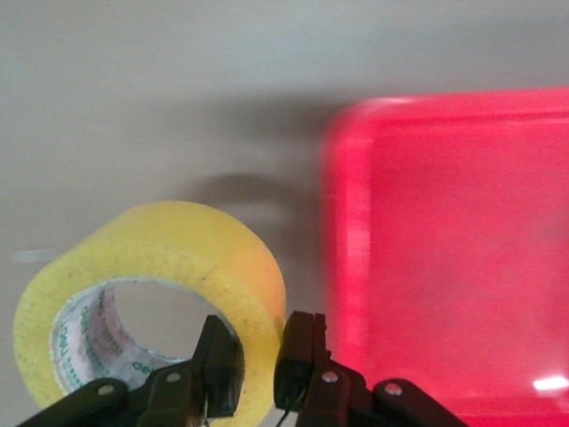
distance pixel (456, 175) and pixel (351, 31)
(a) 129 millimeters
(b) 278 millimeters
a
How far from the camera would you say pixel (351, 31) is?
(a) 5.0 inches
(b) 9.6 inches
b
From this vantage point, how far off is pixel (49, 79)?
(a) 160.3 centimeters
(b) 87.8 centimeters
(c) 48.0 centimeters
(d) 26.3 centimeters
d
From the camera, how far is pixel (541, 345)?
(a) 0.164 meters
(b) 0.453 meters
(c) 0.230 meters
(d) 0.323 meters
d
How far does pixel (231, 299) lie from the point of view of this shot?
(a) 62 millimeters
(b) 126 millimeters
b
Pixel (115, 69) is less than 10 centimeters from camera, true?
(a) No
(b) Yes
a
